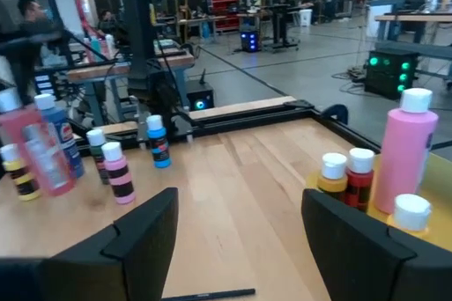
Prompt: Which gripper-frame move puts the fingers right at the white cap @ [412, 211]?
1. right: 6.3 inches, then up: 3.1 inches, then forward: 4.6 inches 2. right: 6.3 inches, then down: 3.1 inches, then forward: 4.6 inches 3. left: 6.3 inches, then up: 3.1 inches, then forward: 4.6 inches 4. left: 6.3 inches, then down: 3.1 inches, then forward: 4.6 inches
Response: 2.

Prompt: how far do the fingers have to go forward to get to the pink bottle @ [412, 121]
1. 8.5 inches 2. 3.9 inches
Response: 1.

Prompt: Exercise: find the lateral displacement from the fingertips to the pink bottle @ [412, 121].
1. right: 8.3 inches 2. left: 8.3 inches
Response: 1.

